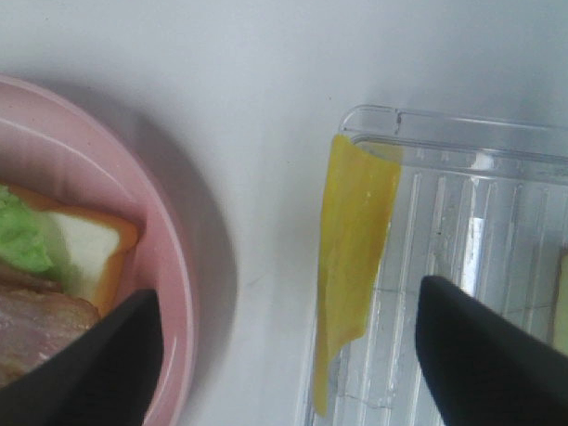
**What's the distance from my viewpoint to the spot at (353,329)? Reply in plain English.**
Approximately 193 mm.

**Depth of the spot at (108,324) from the viewer? Reply in plain English.**
About 98 mm from the camera.

**The spot at (51,180) to the spot at (353,329), how far? Reply in plain English.**
It's about 152 mm.

